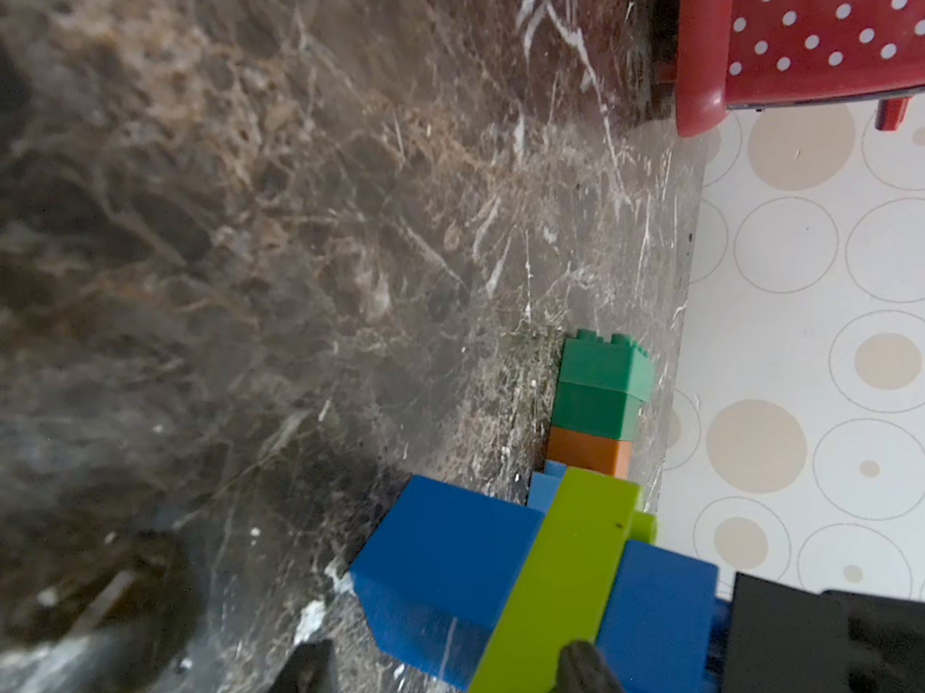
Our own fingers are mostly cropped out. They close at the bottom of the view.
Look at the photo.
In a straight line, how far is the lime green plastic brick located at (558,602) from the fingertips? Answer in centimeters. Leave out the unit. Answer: 3.2
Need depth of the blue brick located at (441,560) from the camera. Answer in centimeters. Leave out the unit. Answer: 13.1
